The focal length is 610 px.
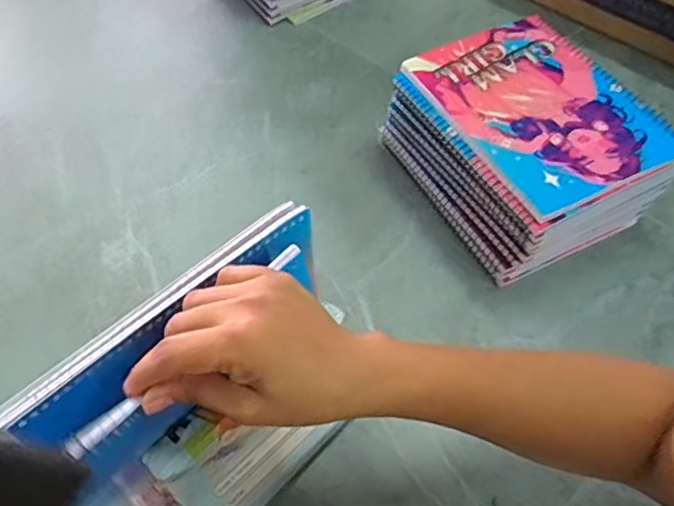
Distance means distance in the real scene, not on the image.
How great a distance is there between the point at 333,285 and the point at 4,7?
639mm

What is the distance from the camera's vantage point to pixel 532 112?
517mm

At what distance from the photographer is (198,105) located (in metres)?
0.677

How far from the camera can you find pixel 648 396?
360 mm

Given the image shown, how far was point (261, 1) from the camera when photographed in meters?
0.745

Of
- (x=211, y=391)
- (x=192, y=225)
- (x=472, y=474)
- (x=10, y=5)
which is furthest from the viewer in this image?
(x=10, y=5)

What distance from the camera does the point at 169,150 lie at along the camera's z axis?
635mm

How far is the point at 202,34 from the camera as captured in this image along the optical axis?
2.487 ft

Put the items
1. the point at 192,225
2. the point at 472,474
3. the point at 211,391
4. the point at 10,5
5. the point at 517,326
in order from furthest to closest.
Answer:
the point at 10,5 > the point at 192,225 > the point at 517,326 > the point at 472,474 > the point at 211,391

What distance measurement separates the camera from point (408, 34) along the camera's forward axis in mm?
735

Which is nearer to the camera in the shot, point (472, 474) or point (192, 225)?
point (472, 474)

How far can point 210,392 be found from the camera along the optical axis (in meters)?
0.294

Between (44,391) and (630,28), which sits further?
(630,28)

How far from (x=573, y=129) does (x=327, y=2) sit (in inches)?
15.45

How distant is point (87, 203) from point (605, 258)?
0.492 meters

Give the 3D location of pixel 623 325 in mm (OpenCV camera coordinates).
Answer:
(239, 60, 532)

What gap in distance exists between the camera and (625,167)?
0.476 metres

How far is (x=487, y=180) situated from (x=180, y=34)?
1.563 ft

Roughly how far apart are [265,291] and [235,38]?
52.9cm

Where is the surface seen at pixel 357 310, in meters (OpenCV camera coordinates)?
(0.017, 0.049, 0.527)

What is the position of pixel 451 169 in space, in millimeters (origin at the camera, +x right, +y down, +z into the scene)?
(97, -72, 531)

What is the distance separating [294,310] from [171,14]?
24.79 inches
